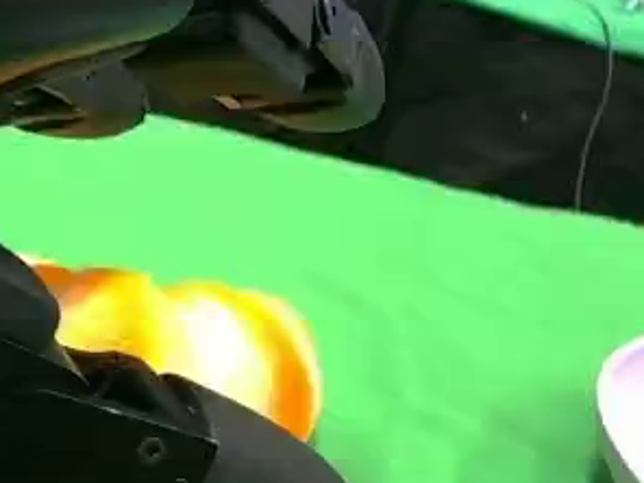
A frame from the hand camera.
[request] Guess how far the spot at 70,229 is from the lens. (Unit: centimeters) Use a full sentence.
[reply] The spot at 70,229 sits 35.7 cm from the camera.
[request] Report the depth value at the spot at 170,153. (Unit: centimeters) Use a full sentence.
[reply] From where the picture was taken, the spot at 170,153 is about 49.7 cm away.
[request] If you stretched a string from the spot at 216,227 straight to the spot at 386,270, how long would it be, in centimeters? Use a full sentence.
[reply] The straight-line distance between the spot at 216,227 and the spot at 386,270 is 7.9 cm.
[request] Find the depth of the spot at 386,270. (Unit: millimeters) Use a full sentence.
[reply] In this image, the depth of the spot at 386,270 is roughly 380 mm.
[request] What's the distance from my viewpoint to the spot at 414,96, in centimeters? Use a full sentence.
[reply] The depth of the spot at 414,96 is 94.2 cm.
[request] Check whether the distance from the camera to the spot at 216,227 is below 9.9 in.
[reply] No.
